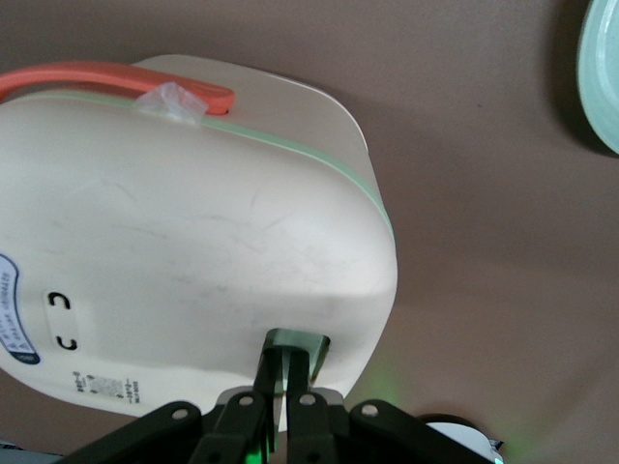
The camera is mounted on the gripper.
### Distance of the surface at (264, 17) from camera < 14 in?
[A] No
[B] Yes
[B] Yes

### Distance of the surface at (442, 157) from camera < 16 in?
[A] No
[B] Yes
[B] Yes

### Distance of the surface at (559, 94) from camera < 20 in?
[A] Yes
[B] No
[A] Yes

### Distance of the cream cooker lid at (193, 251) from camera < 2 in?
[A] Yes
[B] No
[B] No

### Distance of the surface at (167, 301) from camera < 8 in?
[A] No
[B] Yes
[B] Yes

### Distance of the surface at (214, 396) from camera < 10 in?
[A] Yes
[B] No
[A] Yes

